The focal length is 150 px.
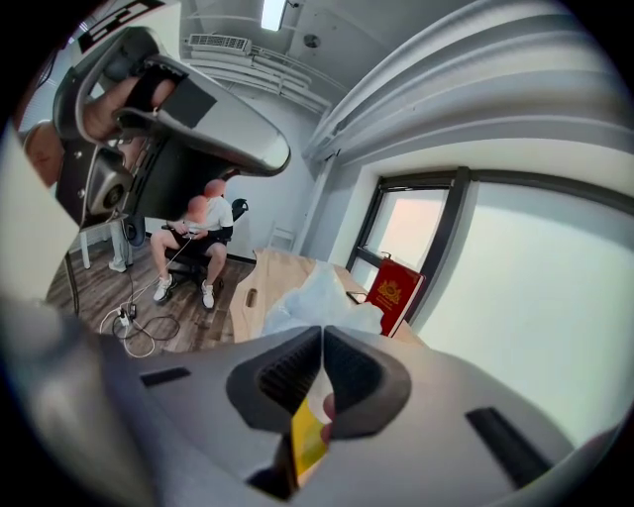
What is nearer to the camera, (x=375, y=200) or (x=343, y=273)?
(x=343, y=273)

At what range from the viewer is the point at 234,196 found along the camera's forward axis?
6.945 ft

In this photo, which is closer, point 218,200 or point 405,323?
point 405,323

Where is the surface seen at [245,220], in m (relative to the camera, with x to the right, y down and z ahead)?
(-1.253, -0.513, 2.291)

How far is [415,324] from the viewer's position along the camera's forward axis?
3.010ft

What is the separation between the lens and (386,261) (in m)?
0.553

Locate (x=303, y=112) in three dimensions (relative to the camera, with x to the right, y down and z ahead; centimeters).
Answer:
(-29.3, -236.2, 198.2)

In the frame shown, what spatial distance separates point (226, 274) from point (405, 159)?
2459 mm

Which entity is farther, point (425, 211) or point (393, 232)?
point (393, 232)

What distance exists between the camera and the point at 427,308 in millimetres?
873

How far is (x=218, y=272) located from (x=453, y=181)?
201.1 centimetres

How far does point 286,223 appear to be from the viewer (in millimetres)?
2511

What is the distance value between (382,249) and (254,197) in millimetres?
2059

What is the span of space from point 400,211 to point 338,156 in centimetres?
126.2

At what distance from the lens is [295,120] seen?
199.5cm

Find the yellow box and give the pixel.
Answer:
(308, 436)

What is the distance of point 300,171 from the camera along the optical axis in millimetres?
2306

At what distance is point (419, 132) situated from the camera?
0.822 meters

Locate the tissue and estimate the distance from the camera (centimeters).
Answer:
[317, 298], 12.5 centimeters
